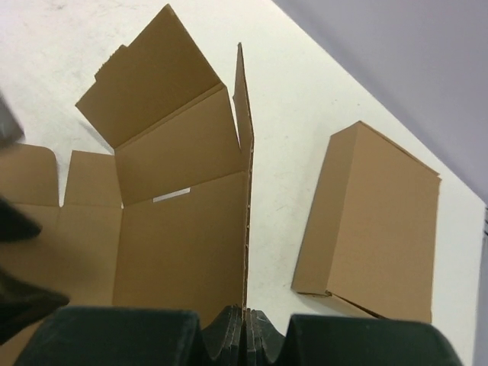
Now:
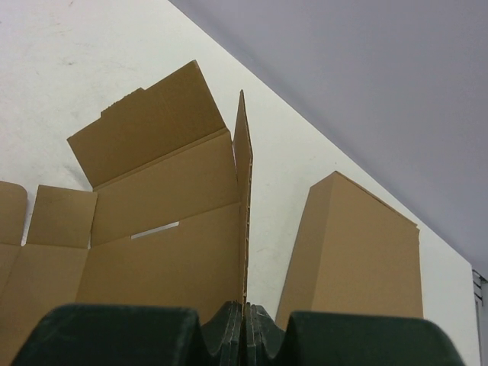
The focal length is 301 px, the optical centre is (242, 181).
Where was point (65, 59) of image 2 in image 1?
[52, 2]
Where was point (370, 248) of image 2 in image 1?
[390, 206]
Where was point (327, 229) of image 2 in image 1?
[348, 190]
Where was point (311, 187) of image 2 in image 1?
[331, 136]
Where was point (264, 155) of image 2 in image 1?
[283, 102]
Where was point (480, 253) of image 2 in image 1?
out of view
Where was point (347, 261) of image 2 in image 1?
[366, 222]
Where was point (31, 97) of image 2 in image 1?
[25, 57]
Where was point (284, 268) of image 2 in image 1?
[302, 223]
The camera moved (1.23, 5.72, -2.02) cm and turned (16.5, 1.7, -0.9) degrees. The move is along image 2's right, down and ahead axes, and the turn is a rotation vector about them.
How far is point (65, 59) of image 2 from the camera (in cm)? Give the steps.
Match in image 1: (52, 2)
Lens distortion: small
With the camera's turn undone = (52, 2) rotated by (-16.5, -1.7, 0.9) degrees = (64, 100)
Disparity in y = 100 − 59 = 41 px
Pixels from centre = 100 − 181 = -81 px
Depth = (focal length × move down − pixels from centre × move ahead) / disparity = (301 × 5.72 − (-81) × (-2.02)) / 41 = (1721.72 − 163.62) / 41 = 1558.1 / 41 = 38.0 cm
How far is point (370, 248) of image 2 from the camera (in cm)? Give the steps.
Match in image 1: (390, 206)
Lens distortion: small
With the camera's turn undone = (390, 206) rotated by (-16.5, -1.7, 0.9) degrees = (388, 299)
Disparity in y = 299 − 248 = 51 px
Pixels from centre = 299 − 181 = 118 px
Depth = (focal length × move down − pixels from centre × move ahead) / disparity = (301 × 5.72 − 118 × (-2.02)) / 51 = (1721.72 − (-238.36)) / 51 = 1960.08 / 51 = 38.4 cm
